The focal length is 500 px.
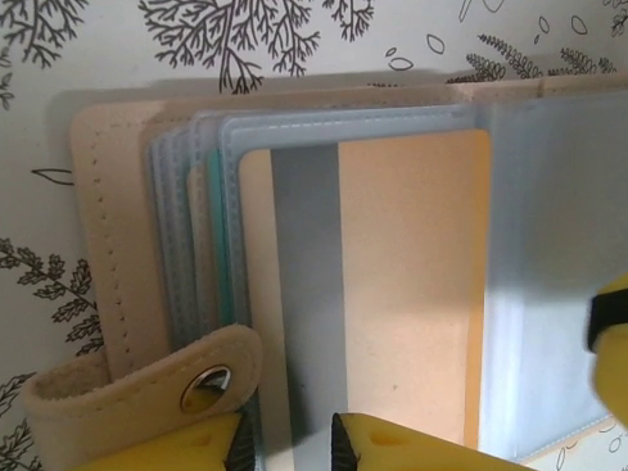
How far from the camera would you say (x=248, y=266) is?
8.6 cm

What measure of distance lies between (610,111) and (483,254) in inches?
2.17

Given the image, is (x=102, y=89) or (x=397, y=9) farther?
(x=397, y=9)

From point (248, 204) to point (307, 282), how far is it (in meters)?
0.02

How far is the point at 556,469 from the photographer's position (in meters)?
0.17

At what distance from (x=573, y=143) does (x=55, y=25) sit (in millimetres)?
114

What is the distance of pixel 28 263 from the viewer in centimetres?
7.8

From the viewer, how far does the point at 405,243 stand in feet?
0.33

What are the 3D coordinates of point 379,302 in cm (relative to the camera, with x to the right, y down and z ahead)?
(1.3, 1.3, 10.0)

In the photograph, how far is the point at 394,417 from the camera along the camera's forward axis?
108 mm

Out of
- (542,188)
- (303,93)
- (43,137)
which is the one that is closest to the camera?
(43,137)

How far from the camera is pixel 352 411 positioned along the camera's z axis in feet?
0.34

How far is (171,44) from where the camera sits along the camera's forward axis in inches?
3.28

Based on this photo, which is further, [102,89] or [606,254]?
[606,254]

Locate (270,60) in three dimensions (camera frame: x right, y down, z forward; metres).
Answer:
(-0.008, -0.032, 0.092)

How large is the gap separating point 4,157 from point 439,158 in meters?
0.08

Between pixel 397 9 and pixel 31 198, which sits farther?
pixel 397 9

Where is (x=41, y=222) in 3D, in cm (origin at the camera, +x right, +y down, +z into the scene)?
(-4.4, -0.2, 7.8)

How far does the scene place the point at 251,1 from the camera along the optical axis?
89 mm

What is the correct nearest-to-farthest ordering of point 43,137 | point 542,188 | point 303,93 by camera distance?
point 43,137 → point 303,93 → point 542,188

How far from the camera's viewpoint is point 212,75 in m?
0.09
